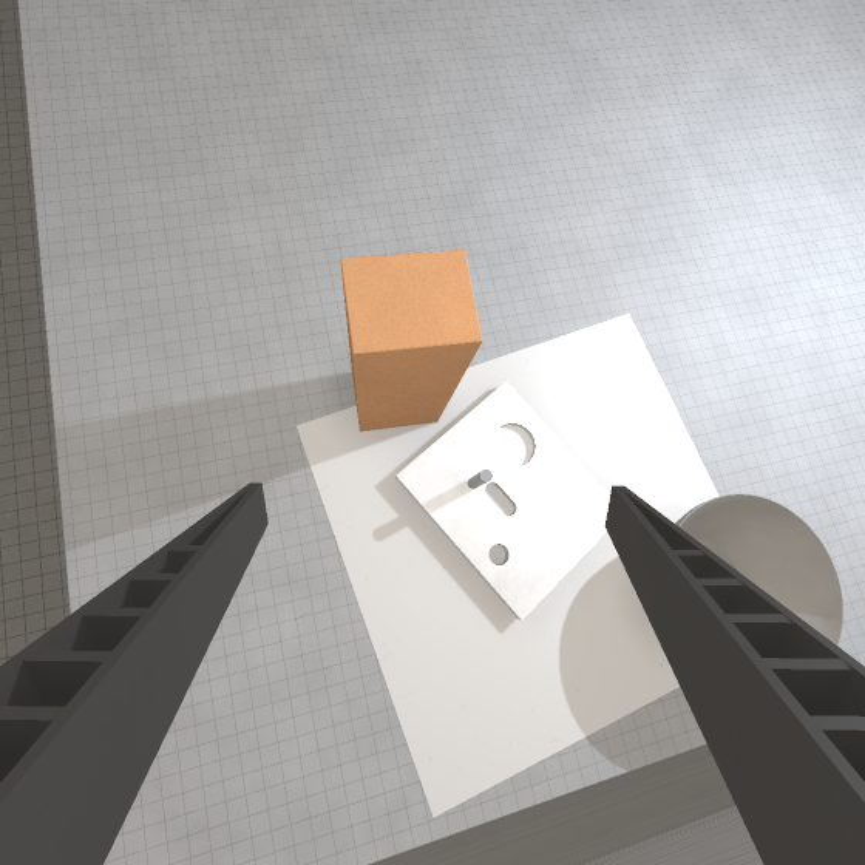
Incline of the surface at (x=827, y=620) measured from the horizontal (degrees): 75
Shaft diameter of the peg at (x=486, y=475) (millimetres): 12
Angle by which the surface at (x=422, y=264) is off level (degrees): 0
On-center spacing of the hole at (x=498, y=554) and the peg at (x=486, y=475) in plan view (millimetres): 78
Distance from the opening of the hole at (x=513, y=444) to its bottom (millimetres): 10
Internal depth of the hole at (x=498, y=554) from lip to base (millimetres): 14
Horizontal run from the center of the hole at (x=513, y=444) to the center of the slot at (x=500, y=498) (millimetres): 62
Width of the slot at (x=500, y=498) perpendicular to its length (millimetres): 17
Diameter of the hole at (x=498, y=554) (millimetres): 22
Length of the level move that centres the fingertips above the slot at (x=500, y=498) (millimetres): 127
